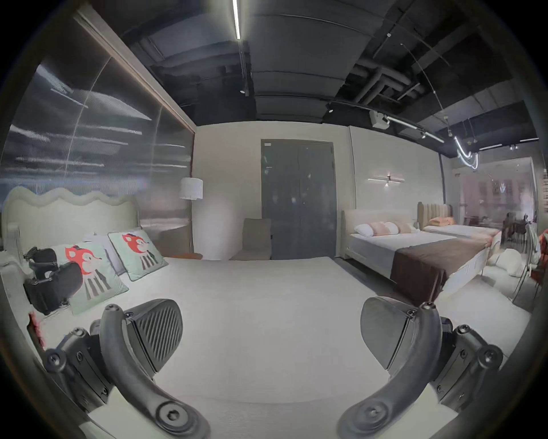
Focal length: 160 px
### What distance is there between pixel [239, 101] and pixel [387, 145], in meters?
3.530 m

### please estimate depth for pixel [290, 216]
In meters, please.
3.021 m

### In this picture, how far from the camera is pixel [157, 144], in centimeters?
171.8 cm

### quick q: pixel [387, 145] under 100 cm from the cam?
nope

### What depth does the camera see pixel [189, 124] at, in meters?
2.495 m

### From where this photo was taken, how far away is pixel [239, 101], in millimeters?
2833 mm

